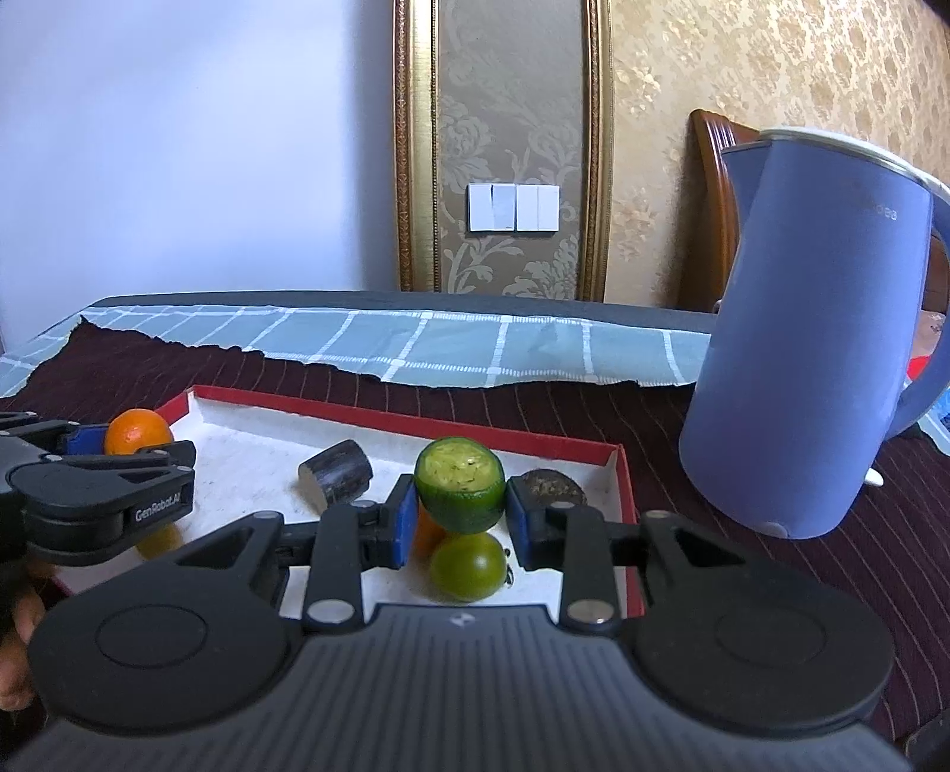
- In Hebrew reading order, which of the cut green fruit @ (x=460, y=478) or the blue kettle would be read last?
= the cut green fruit
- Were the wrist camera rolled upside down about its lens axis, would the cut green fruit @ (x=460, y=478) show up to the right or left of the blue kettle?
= right
